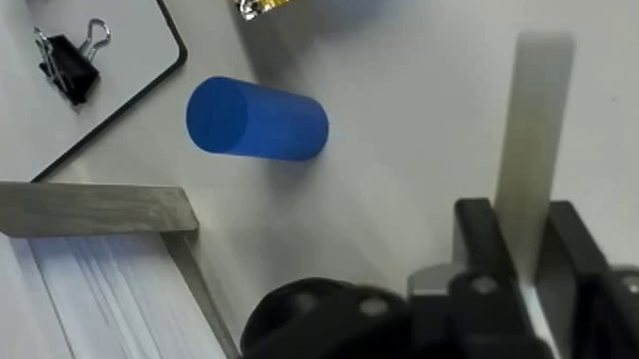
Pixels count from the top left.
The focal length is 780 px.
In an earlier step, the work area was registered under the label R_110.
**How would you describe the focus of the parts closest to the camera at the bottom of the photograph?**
Somewhat blurred

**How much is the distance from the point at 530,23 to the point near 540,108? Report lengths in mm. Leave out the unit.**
161

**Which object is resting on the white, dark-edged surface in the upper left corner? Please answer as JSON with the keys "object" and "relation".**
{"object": "black binder clip", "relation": "on"}

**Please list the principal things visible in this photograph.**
A blue cylinder, a binder clip on a dark-edged white surface, part of a wooden-framed object, a shiny gold item, and a dark gripper with a pale strip are visible.

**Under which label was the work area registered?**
R_110

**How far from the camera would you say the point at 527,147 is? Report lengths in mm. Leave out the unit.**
157

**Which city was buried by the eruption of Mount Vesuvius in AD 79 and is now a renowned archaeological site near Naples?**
The city was Pompeii.

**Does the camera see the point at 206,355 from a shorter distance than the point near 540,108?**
No.

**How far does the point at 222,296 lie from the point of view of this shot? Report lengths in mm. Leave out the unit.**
378

